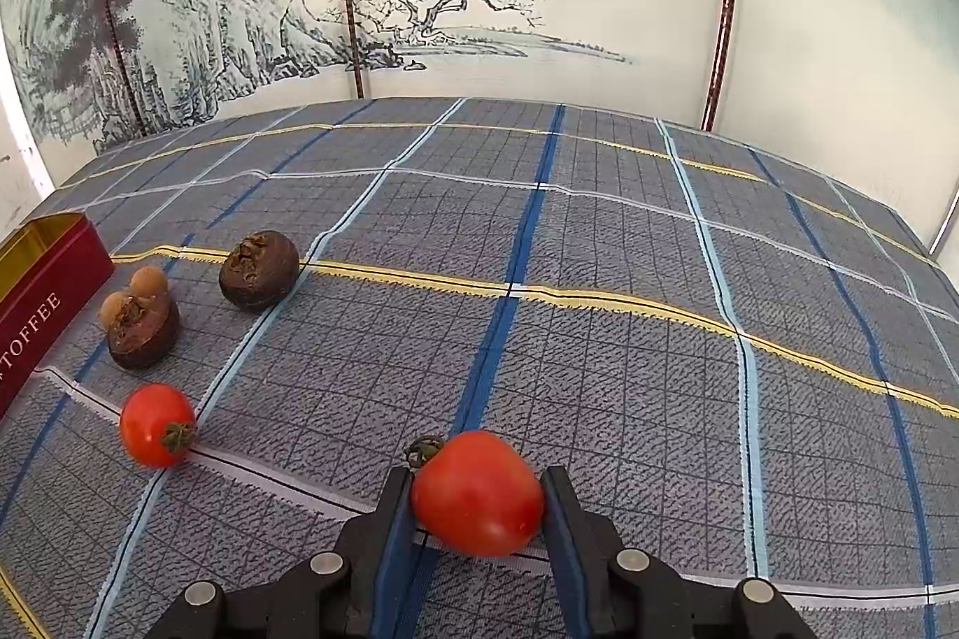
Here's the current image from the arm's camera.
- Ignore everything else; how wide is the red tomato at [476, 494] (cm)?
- Around 3.2 centimeters, I'd say.
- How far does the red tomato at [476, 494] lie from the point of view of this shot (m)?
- Close to 0.100 meters.
